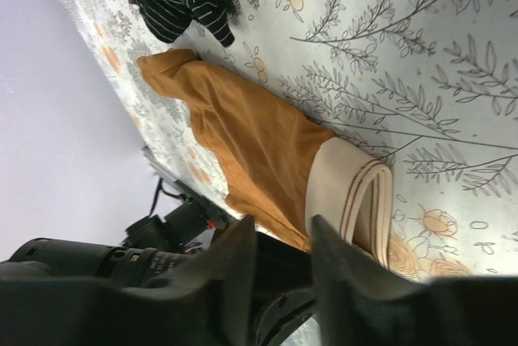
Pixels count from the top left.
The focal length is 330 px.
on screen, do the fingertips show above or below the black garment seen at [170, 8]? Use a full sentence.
The fingertips appear below the black garment seen at [170, 8] in the picture.
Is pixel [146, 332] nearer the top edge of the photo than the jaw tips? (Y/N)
N.
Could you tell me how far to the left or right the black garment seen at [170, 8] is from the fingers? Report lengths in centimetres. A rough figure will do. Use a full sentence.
The left/right gap between the gripper fingers and the black garment seen at [170, 8] measures 7 cm to the left.
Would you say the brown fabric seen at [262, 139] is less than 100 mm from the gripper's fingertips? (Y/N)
Y.
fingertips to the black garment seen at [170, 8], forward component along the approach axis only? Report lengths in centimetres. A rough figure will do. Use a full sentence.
The gripper's remaining advance to be level with the black garment seen at [170, 8] is 13 cm.
